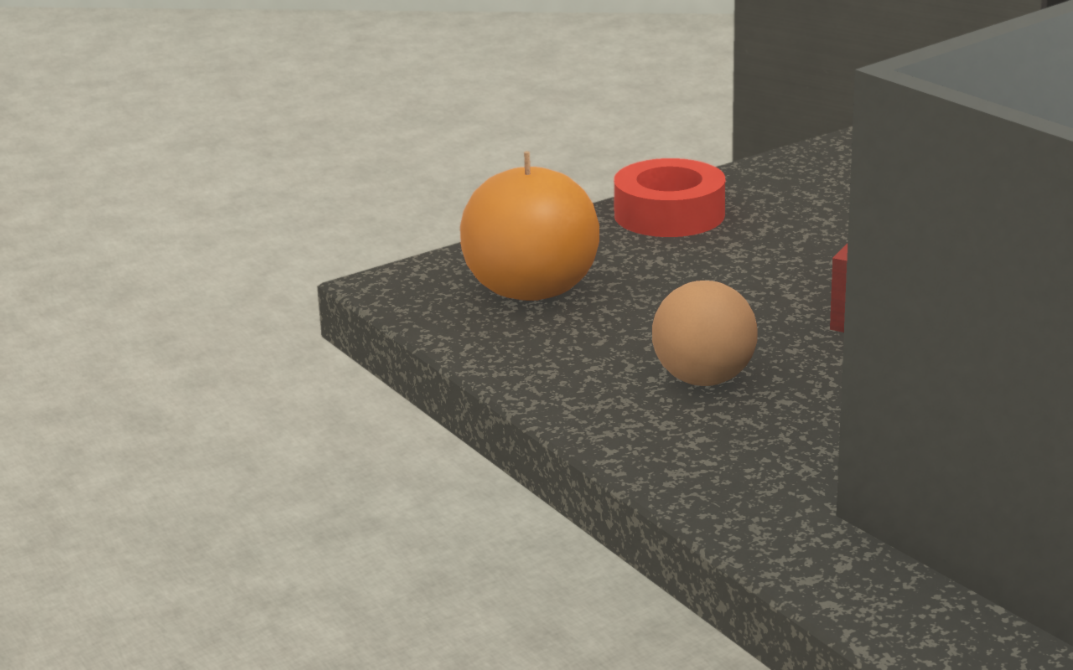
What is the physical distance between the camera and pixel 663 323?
2.643ft

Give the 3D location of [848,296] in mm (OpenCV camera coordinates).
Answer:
(107, -13, 689)

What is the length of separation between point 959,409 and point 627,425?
0.17m

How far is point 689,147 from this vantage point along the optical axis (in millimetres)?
3406

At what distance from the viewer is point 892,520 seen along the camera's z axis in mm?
706

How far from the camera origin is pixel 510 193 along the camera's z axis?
2.859 ft

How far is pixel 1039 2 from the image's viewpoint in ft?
6.12

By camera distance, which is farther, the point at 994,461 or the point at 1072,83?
the point at 1072,83

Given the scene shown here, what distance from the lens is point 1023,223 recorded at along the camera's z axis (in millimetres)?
616

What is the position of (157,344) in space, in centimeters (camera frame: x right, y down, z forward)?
(-52.7, 1.3, 279.8)

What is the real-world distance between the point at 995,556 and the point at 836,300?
0.21m

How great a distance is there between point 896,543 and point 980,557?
0.04 meters

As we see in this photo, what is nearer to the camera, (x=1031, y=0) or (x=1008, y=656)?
(x=1008, y=656)

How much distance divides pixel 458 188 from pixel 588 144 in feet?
0.92

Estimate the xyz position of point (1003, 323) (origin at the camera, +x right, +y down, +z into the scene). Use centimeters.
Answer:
(14.8, -0.4, 63.5)

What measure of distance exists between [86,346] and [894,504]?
2228 mm

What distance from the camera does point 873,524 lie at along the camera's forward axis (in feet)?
2.35

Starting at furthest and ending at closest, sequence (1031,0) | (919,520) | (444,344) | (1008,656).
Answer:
(1031,0)
(444,344)
(919,520)
(1008,656)

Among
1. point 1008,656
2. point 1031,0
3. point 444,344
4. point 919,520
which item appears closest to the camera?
point 1008,656

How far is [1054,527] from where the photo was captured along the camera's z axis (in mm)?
644

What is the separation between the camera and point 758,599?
0.69 m

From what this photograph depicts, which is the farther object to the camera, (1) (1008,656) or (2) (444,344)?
(2) (444,344)

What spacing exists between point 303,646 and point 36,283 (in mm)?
1067
